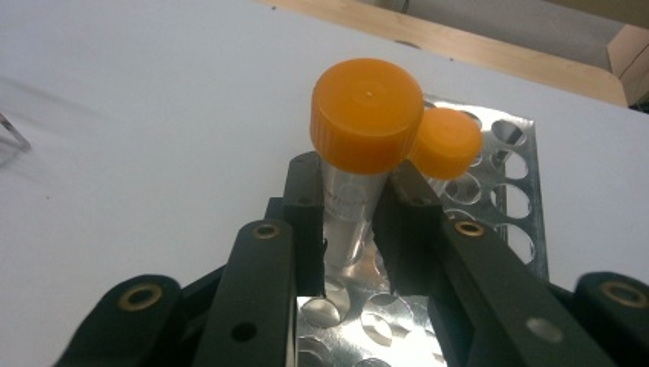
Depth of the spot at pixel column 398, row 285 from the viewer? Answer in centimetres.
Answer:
8.3 centimetres
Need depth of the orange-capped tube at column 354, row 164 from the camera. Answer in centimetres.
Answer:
6.9 centimetres
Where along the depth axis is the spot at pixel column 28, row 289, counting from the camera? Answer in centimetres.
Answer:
18.3 centimetres
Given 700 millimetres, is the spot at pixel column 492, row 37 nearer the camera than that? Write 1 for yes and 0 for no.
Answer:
0
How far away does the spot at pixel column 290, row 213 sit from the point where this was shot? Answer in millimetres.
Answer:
78 millimetres
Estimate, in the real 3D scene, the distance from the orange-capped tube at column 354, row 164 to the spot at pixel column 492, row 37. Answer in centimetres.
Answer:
194.1 centimetres
